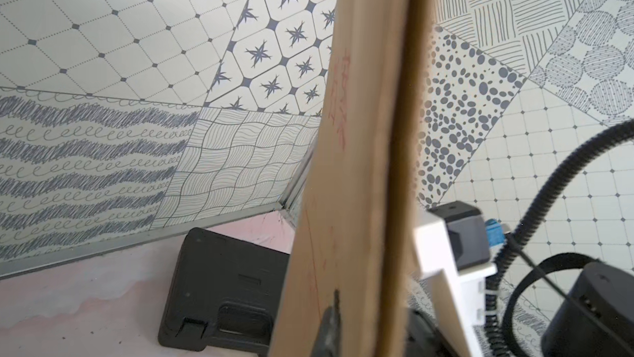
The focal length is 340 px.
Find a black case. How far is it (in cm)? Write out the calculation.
Position in the image: (226, 284)
Opposite edges: (212, 345), (236, 239)
Apparent span = √((236 - 212)² + (345 - 239)²) = 109 px
True span ≈ 17.7 cm
Depth = focal length × true span / apparent span = 340 × 17.7 / 109 = 55.2 cm
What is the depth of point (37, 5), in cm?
36.2
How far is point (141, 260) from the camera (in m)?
0.600
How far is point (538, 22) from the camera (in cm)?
68.3
